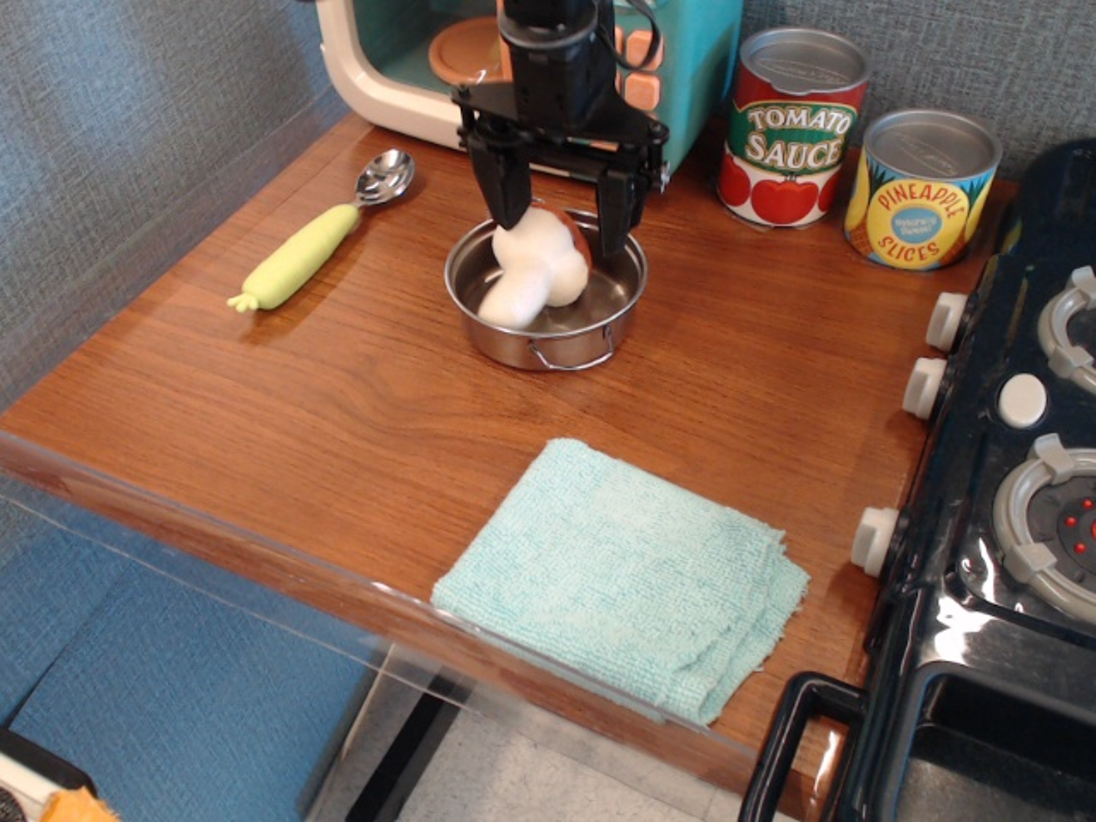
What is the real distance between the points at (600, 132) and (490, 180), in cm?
6.5
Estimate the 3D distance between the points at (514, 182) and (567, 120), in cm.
6.4
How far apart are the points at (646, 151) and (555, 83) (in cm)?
5.4
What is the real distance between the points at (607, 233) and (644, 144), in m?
0.052
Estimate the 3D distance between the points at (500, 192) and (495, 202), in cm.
0.9
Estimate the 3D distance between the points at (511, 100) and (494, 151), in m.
0.024
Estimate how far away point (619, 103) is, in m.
0.454
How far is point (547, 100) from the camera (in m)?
0.436
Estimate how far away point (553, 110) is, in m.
0.439
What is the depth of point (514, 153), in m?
0.477
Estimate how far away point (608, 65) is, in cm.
45.6
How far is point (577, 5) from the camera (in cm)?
40.7
